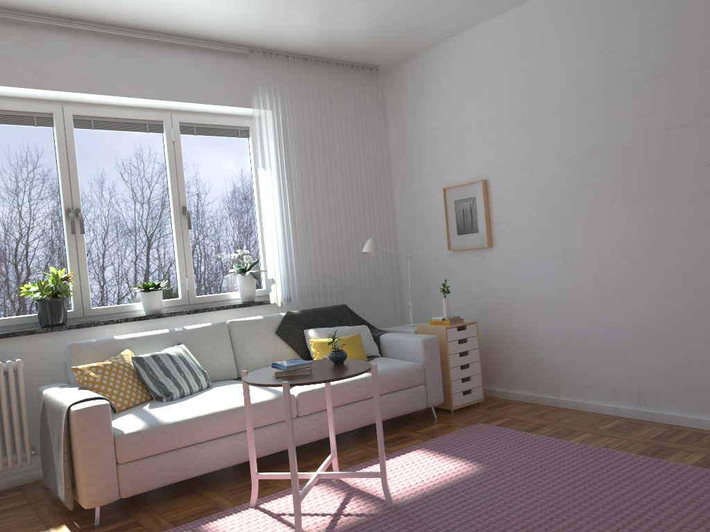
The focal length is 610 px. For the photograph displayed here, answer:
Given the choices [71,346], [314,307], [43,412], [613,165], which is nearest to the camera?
[43,412]

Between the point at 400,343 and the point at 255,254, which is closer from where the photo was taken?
the point at 400,343

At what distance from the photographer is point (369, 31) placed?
15.3 feet

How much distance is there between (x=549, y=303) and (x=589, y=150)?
110 cm

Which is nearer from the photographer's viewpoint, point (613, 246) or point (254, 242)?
point (613, 246)

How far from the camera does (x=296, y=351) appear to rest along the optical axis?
447 cm

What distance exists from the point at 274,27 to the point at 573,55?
2.09 m

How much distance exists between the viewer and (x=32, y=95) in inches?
158

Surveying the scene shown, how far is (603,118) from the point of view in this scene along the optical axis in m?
3.98

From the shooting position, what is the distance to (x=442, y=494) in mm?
2980

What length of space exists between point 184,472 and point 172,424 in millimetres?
262

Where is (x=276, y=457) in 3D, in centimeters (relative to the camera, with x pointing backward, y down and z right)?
(-384, 113, -49)

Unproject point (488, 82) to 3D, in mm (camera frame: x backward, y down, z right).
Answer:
(-4693, -1487, 1019)

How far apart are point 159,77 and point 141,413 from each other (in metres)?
2.43

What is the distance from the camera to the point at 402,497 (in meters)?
2.98

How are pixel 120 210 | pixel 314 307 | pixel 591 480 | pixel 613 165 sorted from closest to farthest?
1. pixel 591 480
2. pixel 613 165
3. pixel 120 210
4. pixel 314 307

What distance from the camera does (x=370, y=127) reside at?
543cm

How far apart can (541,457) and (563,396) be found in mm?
1134

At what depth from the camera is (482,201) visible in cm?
479

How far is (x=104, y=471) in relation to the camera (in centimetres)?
298

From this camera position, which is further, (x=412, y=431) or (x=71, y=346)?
(x=412, y=431)

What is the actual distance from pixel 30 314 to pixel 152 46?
2.04 meters

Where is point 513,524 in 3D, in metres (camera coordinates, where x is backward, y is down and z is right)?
(-2.58, 1.04, 0.67)
